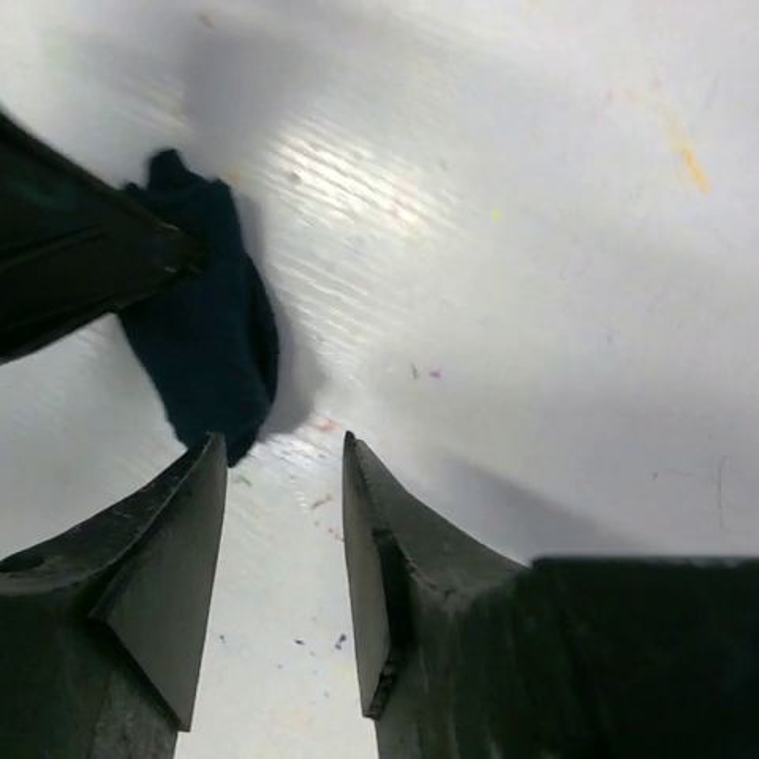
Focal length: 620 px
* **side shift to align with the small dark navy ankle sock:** 3 cm left
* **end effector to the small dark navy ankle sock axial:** 7 cm
